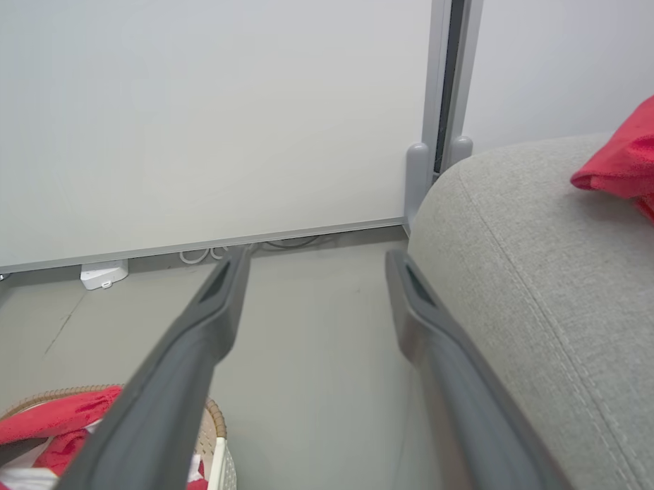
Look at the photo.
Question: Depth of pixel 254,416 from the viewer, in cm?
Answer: 51.3 cm

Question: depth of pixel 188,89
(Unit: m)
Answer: 0.531 m

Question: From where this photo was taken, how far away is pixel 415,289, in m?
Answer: 0.089 m

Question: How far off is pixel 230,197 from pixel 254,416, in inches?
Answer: 15.3 in

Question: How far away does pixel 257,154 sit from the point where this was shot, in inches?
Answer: 24.0 in

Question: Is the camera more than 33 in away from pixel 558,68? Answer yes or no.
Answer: No

